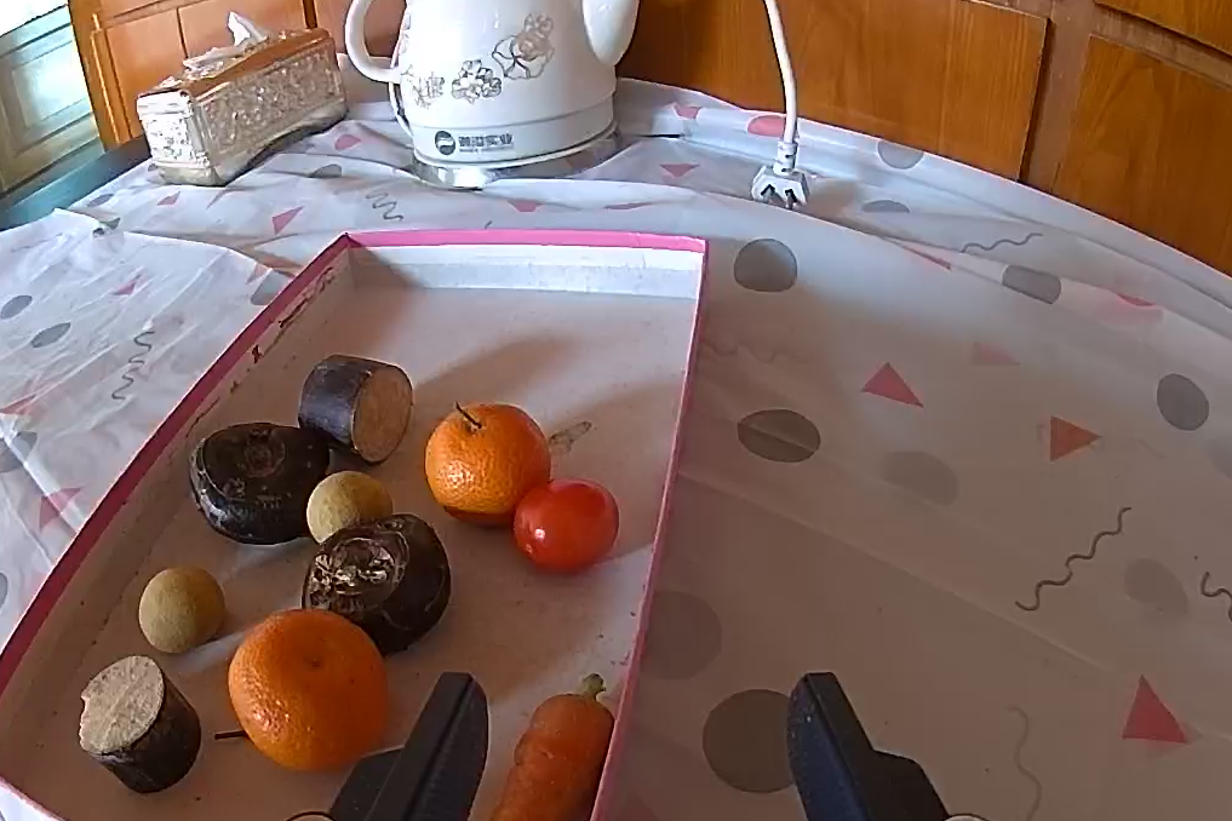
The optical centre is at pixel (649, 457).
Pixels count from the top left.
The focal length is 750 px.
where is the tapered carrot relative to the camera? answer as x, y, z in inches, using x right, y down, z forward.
-0.8, 2.7, 6.2

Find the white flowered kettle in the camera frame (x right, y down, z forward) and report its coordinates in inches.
-2.9, -10.1, 15.5

